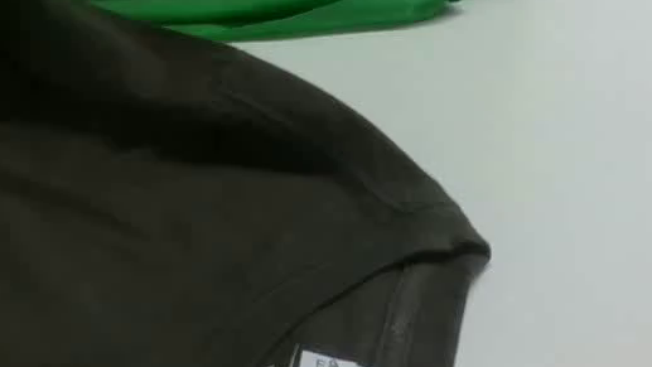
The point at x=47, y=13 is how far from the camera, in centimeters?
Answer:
54.7 centimeters
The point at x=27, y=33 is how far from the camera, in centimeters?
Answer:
56.0 centimeters
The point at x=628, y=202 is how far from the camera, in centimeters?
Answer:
46.1 centimeters
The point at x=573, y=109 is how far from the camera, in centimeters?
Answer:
53.7 centimeters
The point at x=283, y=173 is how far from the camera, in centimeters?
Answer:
49.6 centimeters
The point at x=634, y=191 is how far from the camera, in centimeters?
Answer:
46.9 centimeters
